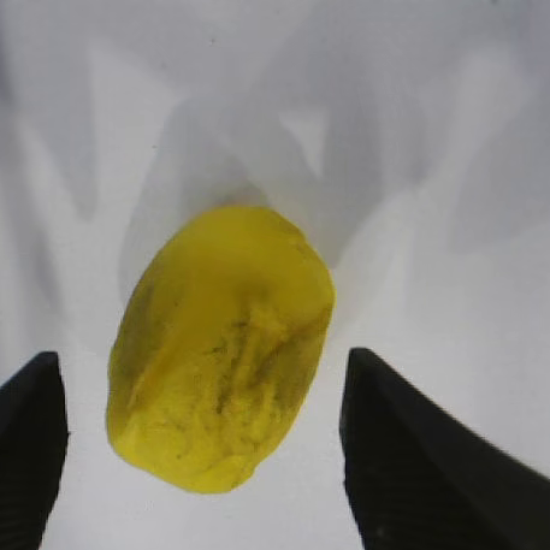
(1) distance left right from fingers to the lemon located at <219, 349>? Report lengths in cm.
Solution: 0.5 cm right
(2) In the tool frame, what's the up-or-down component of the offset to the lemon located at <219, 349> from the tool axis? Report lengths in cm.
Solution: 0.6 cm up
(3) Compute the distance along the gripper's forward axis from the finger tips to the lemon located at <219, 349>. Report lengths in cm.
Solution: 0.7 cm
